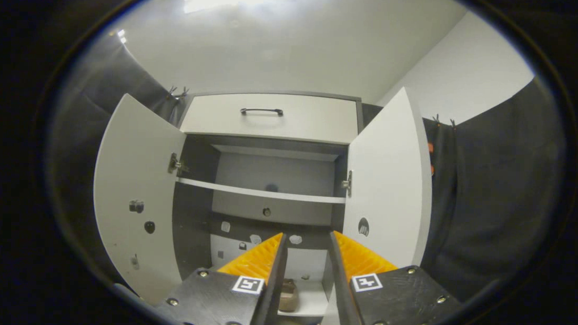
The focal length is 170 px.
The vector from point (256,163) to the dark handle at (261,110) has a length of 11.3 inches.
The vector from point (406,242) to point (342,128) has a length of 13.3 inches.
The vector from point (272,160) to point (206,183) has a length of 11.6 inches.
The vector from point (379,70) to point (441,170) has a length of 61.1 inches.
